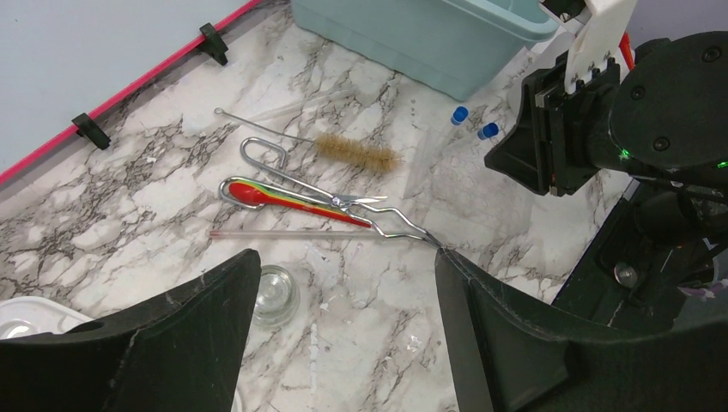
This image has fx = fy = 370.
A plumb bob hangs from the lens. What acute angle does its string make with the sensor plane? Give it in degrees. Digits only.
67
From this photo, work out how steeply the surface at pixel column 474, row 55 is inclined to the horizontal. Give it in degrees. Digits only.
81
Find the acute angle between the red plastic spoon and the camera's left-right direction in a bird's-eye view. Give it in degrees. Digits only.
8
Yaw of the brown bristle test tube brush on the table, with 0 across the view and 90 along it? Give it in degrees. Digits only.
12
